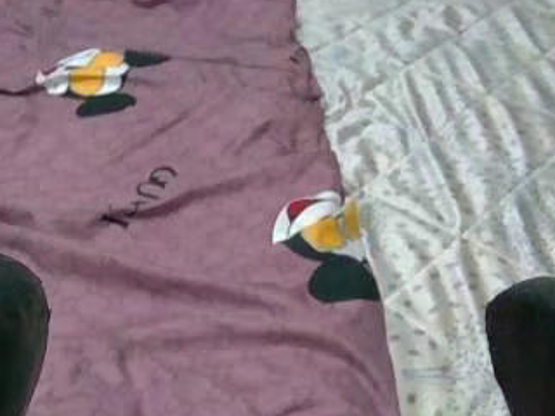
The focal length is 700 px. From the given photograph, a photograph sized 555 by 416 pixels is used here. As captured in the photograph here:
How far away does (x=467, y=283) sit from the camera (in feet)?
1.736

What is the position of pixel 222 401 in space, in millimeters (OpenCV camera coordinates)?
(-30, 105, 375)

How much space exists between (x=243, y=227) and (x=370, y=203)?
118 millimetres

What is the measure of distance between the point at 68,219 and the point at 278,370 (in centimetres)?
21.8

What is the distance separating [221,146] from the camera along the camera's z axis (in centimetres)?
62.3

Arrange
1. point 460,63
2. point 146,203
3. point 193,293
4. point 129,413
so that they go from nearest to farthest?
1. point 129,413
2. point 193,293
3. point 146,203
4. point 460,63

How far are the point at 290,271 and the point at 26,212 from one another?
8.58 inches

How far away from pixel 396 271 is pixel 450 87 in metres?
0.264

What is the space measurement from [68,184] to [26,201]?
0.039 meters

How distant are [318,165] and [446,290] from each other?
6.12 inches

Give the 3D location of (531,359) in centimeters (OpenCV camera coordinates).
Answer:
(3.3, 2.0, 9.5)

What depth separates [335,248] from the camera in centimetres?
52.2

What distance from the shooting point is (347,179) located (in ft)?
2.050

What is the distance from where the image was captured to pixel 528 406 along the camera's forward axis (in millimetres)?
97

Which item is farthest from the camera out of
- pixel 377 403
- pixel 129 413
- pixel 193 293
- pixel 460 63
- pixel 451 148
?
pixel 460 63

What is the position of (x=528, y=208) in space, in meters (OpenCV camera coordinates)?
(0.200, 0.002, 0.589)

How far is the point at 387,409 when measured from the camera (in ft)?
1.408

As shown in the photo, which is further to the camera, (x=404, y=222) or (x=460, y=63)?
(x=460, y=63)

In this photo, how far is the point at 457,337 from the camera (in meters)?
0.491

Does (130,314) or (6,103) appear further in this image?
(6,103)

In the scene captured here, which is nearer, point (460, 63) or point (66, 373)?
point (66, 373)

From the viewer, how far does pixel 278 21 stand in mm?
793

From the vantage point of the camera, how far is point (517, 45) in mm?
787
